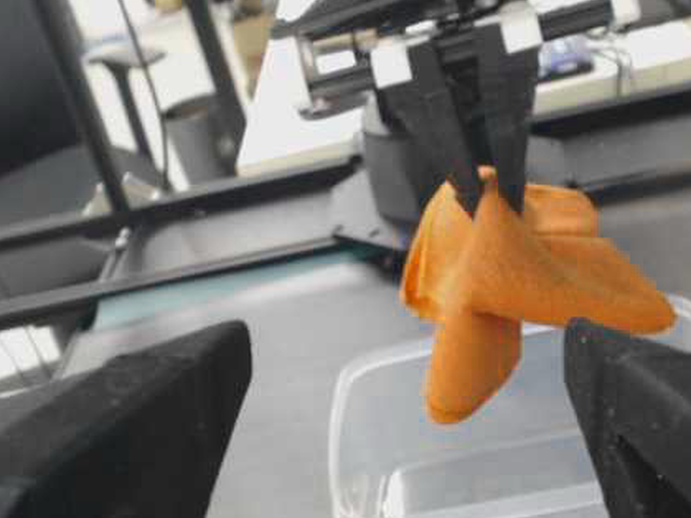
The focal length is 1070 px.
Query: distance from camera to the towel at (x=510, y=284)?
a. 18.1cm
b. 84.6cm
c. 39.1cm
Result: c.
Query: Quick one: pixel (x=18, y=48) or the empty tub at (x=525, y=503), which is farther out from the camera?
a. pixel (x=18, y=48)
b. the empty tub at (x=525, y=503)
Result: a.
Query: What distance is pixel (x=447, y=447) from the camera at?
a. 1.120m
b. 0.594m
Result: b.
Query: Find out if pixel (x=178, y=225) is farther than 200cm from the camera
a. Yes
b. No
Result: b.
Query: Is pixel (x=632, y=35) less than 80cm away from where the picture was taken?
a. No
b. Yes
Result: a.
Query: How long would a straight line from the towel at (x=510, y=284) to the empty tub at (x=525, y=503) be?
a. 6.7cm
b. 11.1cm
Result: b.
